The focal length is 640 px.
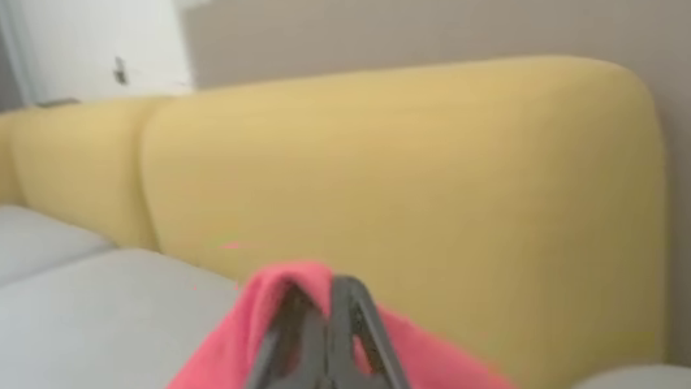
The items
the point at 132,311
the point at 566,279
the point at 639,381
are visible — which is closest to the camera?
the point at 639,381

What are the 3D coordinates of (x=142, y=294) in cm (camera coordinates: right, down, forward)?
(-37.1, 18.4, 114.0)

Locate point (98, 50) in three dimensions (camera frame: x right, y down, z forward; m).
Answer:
(-0.915, -0.533, 2.361)

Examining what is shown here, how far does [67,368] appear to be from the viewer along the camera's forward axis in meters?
0.889

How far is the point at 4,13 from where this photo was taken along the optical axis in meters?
3.132

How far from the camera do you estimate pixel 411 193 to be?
0.853 metres

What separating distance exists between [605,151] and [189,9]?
1.365 metres

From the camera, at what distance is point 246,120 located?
118.5cm

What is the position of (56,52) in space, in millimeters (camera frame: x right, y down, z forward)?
(-1241, -609, 2729)

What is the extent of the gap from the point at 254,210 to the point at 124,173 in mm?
596

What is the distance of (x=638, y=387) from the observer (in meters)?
0.659

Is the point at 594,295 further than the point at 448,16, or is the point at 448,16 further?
the point at 448,16

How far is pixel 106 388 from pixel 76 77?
2.113 metres

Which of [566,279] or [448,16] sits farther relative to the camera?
[448,16]

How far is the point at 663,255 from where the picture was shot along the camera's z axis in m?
0.889

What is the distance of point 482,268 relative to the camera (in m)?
0.789

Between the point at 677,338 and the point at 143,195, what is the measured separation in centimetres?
124.1

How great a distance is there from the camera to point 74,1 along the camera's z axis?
2.392 m

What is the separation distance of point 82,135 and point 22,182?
83.8cm

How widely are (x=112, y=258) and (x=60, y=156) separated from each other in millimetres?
720

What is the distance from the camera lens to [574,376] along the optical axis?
0.782 meters

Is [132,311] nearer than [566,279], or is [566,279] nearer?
[566,279]

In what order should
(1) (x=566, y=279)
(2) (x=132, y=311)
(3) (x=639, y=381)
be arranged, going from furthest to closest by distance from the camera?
(2) (x=132, y=311) → (1) (x=566, y=279) → (3) (x=639, y=381)
